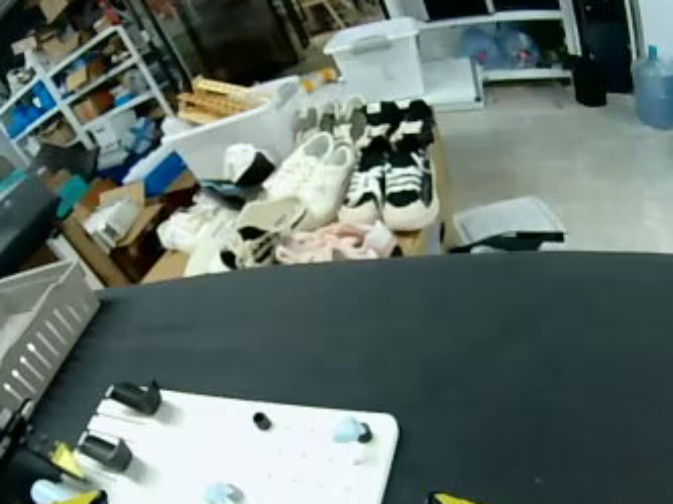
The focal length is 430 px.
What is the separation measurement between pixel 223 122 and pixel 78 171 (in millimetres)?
2926

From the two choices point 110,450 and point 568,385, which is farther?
point 110,450

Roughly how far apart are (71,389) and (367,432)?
37.0 centimetres

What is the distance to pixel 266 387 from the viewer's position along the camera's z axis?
33.8 cm

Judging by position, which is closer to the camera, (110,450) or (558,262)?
(110,450)

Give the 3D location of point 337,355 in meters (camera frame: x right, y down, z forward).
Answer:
(0.002, 0.085, 0.345)

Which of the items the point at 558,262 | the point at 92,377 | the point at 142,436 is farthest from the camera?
the point at 92,377

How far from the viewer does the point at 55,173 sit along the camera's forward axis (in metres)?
3.301

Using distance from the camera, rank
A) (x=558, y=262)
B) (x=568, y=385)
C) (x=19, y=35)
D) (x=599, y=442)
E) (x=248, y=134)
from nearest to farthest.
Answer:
(x=599, y=442)
(x=568, y=385)
(x=558, y=262)
(x=248, y=134)
(x=19, y=35)

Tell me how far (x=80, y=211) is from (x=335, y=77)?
1836 mm

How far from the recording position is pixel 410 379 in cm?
30.6

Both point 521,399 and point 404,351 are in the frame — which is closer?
point 521,399

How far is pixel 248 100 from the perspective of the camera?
1274 millimetres

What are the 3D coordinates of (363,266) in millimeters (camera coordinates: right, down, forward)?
(27, 14, 430)

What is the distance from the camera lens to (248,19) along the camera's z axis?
12.308ft

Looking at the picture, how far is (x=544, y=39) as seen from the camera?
243.8 centimetres

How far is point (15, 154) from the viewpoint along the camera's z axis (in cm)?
399.6

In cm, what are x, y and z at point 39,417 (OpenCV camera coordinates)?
(-35.5, 18.7, 39.3)

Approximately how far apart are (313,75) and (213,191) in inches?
39.06

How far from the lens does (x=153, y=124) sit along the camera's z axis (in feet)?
11.066

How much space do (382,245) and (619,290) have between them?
45.3cm

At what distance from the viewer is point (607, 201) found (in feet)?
5.217

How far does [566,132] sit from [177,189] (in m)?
2.127
